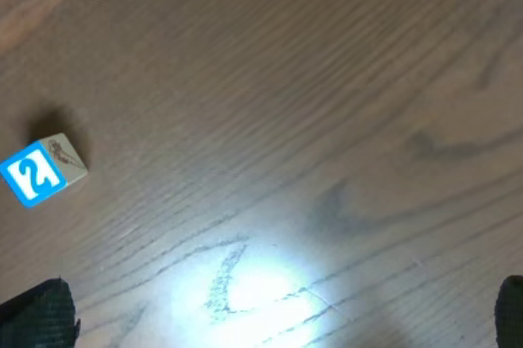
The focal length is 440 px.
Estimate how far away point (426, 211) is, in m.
0.28
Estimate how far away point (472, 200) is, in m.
0.28
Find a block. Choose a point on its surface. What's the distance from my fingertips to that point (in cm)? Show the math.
Where the fingertips would meet: pixel (277, 312), depth ~ 9.5 cm
Block: pixel (45, 168), depth ~ 24.4 cm
Forward = object depth - fingertip depth = 24.4 - 9.5 = 14.9 cm
Right of the fingertips ~ -13.1 cm
Down from the fingertips ~ -2.6 cm
Straight-line distance = sqrt(forward**2 + right**2 + down**2) = sqrt(14.9**2 + (-13.1)**2 + (-2.6)**2) = 20.0 cm
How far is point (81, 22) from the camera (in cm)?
25.8
